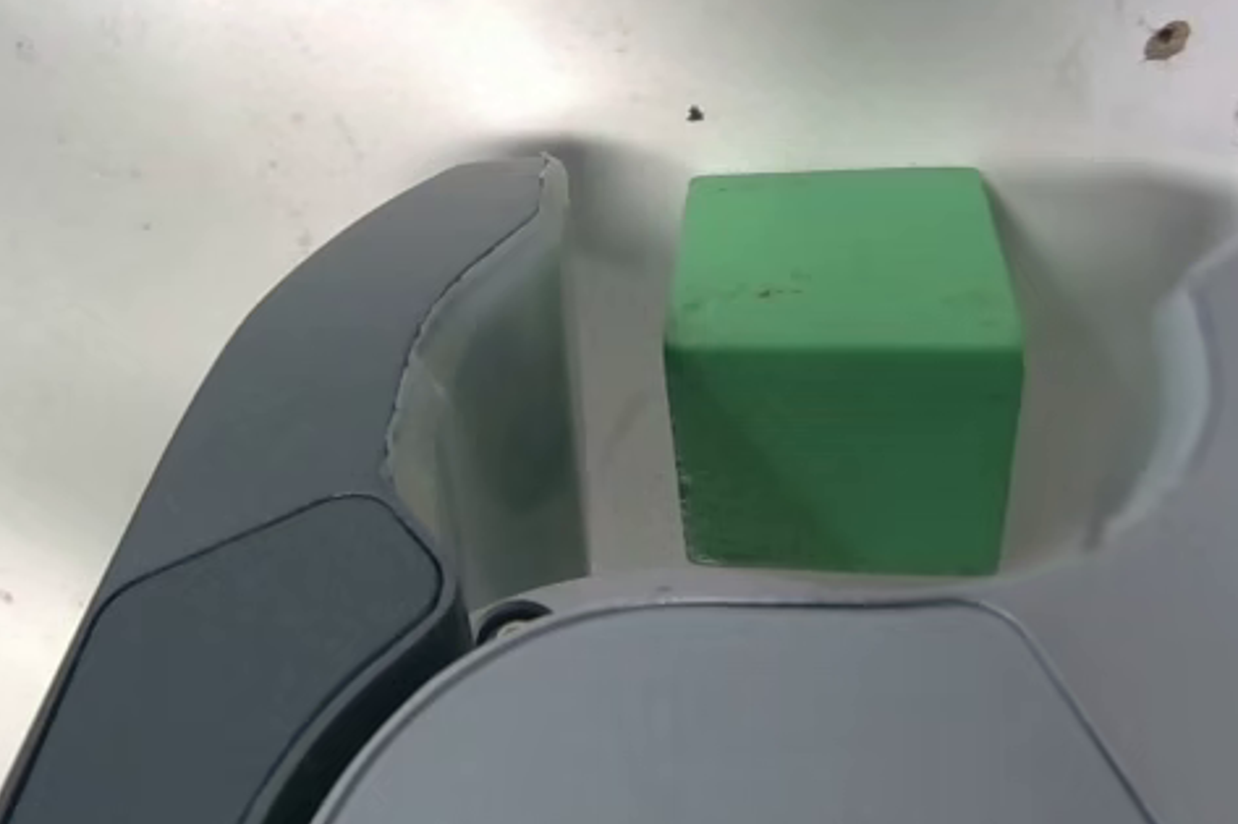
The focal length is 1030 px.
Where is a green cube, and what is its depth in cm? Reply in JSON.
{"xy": [841, 328], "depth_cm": 11.4}
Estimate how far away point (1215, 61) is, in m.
0.128
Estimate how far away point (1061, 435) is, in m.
0.165
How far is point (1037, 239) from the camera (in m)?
0.146
